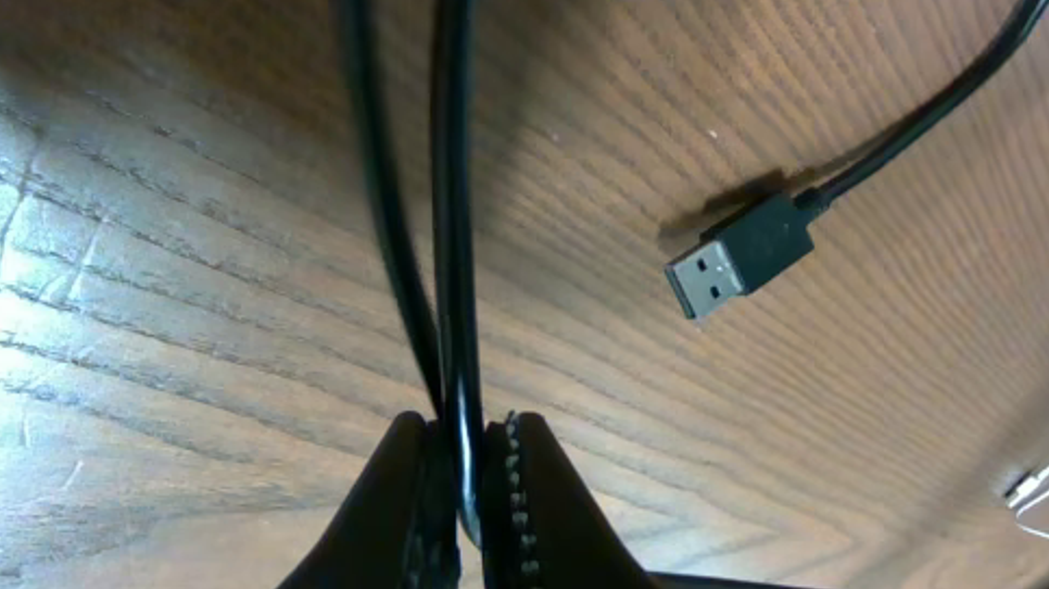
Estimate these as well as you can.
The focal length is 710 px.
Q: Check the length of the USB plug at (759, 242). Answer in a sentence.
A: From one end to the other, the USB plug at (759, 242) is roughly 37 millimeters.
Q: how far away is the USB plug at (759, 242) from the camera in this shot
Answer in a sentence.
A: The USB plug at (759, 242) lies at roughly 146 millimeters from the camera.
